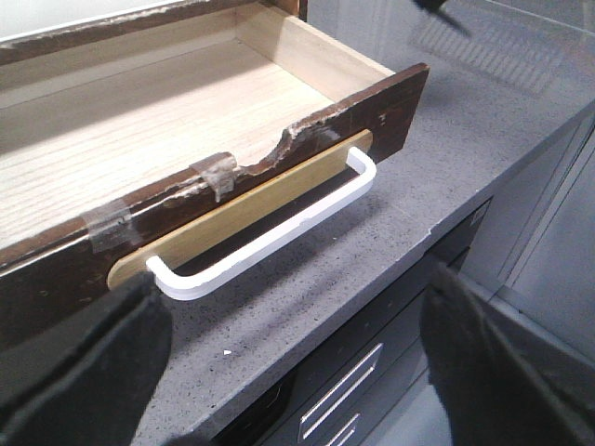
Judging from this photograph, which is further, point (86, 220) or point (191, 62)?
point (191, 62)

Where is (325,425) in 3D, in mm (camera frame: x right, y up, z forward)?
(39, -317, 654)

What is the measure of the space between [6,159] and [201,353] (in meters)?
0.204

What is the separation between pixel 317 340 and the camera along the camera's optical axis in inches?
15.73

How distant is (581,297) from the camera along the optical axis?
1120 millimetres

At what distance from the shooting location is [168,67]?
436mm

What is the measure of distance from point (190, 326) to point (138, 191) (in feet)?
0.625

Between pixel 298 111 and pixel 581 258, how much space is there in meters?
0.961

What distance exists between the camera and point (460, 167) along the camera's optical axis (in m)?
0.535

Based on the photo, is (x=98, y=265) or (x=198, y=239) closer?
(x=98, y=265)

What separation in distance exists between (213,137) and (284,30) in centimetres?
13.5

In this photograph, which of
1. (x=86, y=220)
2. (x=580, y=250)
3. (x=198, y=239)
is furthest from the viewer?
(x=580, y=250)

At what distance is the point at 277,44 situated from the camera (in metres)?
0.440

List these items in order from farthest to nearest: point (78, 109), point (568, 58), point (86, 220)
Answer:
point (568, 58)
point (78, 109)
point (86, 220)

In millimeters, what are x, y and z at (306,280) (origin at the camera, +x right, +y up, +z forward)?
(7, -71, 418)

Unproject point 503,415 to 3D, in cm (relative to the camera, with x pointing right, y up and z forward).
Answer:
(3.5, -3.6, 7.8)

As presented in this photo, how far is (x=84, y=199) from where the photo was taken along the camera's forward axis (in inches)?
12.05

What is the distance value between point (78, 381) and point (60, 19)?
11.41 inches

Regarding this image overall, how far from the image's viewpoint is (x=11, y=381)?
6.5 cm

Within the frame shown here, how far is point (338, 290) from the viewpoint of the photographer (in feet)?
1.350

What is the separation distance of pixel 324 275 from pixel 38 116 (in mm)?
275

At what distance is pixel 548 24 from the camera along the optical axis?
0.844 meters

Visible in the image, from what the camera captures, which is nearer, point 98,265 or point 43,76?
point 98,265
